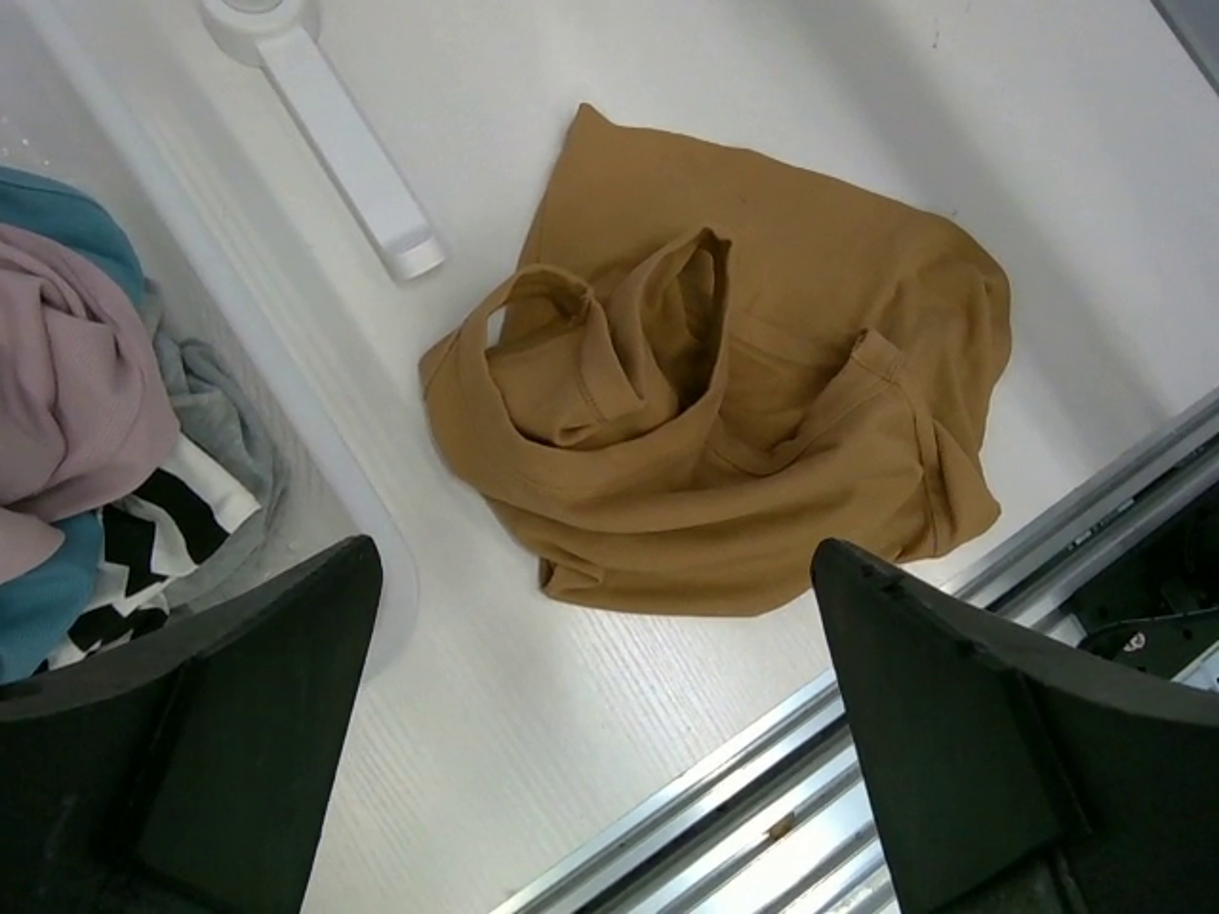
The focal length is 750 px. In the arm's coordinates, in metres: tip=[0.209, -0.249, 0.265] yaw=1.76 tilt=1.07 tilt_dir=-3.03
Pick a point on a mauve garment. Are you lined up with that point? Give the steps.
Mauve garment: at (90, 427)
Spot straight below the gripper: (530, 594)
Offset right in the picture: about -0.166 m
Offset up in the picture: about 0.052 m
Picture right, in the arm's axes = (cos(yaw), sin(yaw)) = (cos(1.76), sin(1.76)) = (-0.188, 0.982)
Picture up, in the arm's axes = (-sin(yaw), cos(yaw)) = (-0.982, -0.188)
Move = offset right * picture right + offset up * picture up = -0.166 * (-0.188, 0.982) + 0.052 * (-0.982, -0.188) = (-0.020, -0.173) m
Target = tip + move = (0.209, -0.249) + (-0.020, -0.173) = (0.189, -0.422) m
Length of the move = sqrt((-0.020)^2 + (-0.173)^2) = 0.174 m
Lined up (within 0.02 m)? 0.174 >= 0.02, so no
